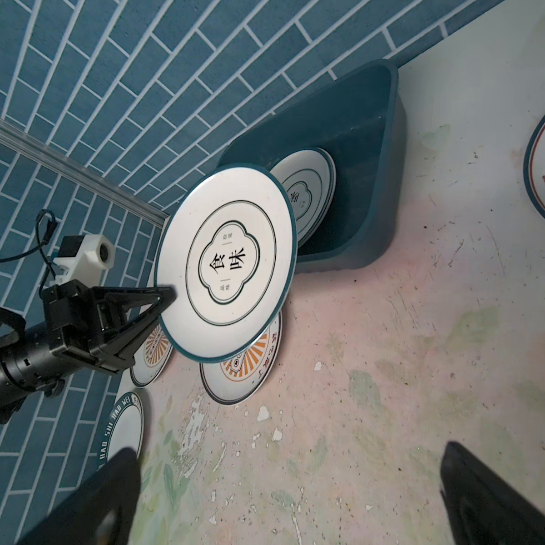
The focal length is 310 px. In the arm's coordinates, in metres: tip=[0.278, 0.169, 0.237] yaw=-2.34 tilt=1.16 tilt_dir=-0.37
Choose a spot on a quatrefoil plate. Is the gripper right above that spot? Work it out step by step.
Quatrefoil plate: pixel (227, 269)
Where the gripper would land: (474, 470)
Gap right in the image ≈ -0.132 m
Gap up in the image ≈ 0.158 m
Image right, in the arm's axes = (cos(yaw), sin(yaw)) = (cos(-2.34), sin(-2.34)) = (-0.696, -0.718)
Image up, in the arm's axes = (-sin(yaw), cos(yaw)) = (0.718, -0.696)
Move = gap right × image right + gap up × image up = -0.132 × (-0.696, -0.718) + 0.158 × (0.718, -0.696) = (0.205, -0.015) m
Target = tip + move = (0.278, 0.169) + (0.205, -0.015) = (0.483, 0.154) m
Length of the move = √(0.205² + (-0.015)²) = 0.206 m
Lined up (within 0.02 m)? 0.206 ≥ 0.02, so no
